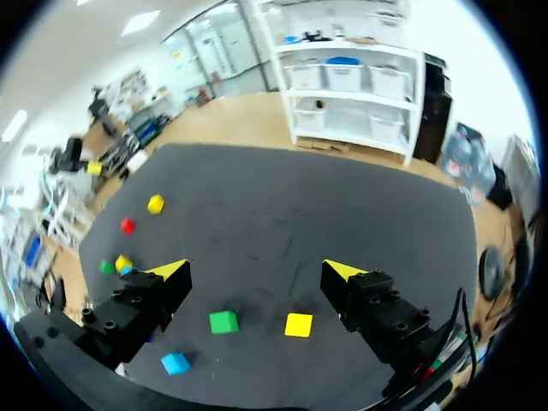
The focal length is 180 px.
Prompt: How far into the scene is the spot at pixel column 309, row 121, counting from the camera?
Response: 143 centimeters, roughly.

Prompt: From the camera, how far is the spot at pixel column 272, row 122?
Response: The camera is 219 centimeters from the spot at pixel column 272, row 122.

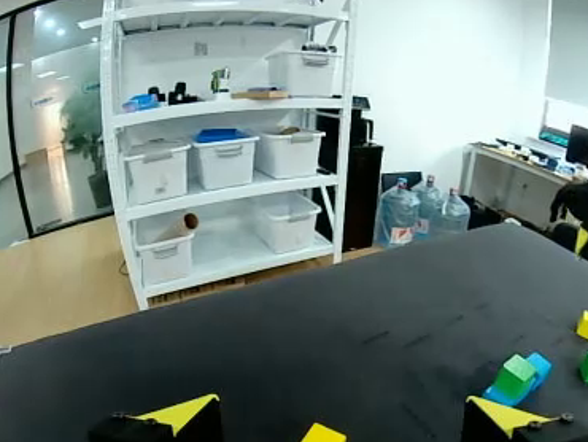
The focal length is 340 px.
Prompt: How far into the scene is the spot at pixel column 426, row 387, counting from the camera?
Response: 31 centimeters, roughly.

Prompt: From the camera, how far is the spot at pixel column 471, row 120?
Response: The camera is 258 centimeters from the spot at pixel column 471, row 120.

